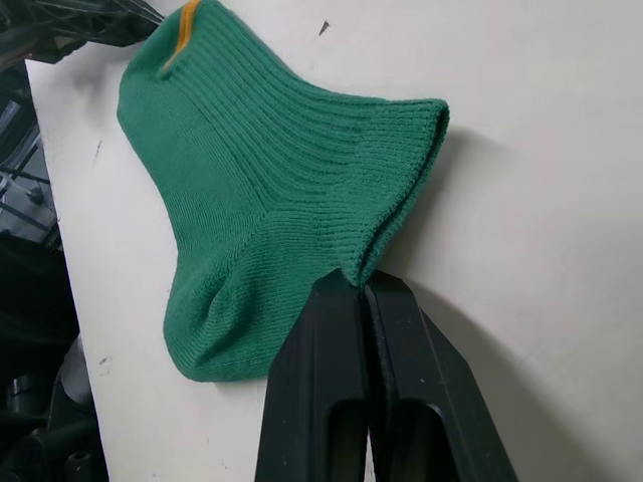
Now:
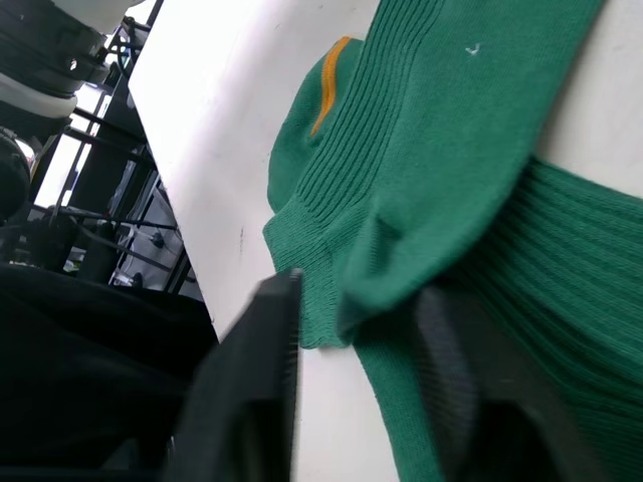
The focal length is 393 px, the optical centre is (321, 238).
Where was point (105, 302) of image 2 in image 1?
out of view
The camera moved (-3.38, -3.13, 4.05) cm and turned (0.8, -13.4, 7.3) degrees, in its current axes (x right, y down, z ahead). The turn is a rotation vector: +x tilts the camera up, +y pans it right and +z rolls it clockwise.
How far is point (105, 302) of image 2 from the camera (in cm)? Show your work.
Match in image 1: out of view, so can't triangulate
Estimated depth ~ 75.2 cm
